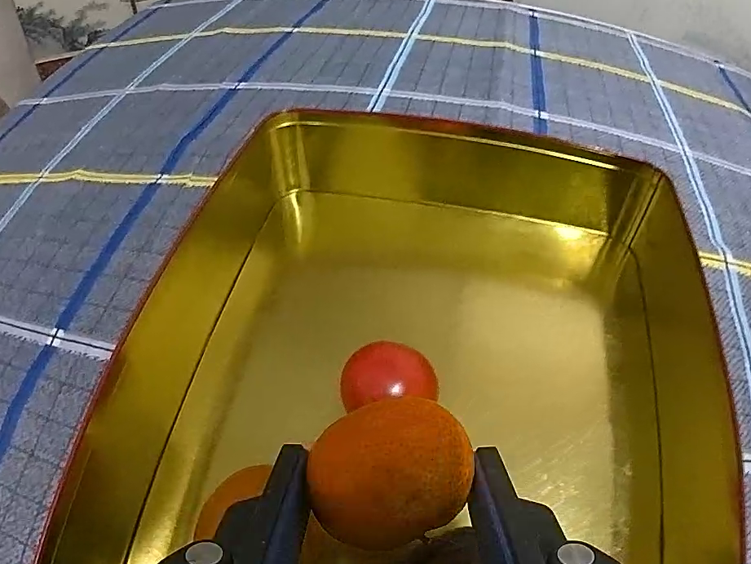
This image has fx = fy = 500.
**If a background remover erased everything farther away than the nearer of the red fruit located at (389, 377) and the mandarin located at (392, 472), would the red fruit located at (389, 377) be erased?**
yes

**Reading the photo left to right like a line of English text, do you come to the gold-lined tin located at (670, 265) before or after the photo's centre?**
after

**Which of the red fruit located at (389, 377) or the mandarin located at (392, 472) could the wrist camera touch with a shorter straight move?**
the mandarin

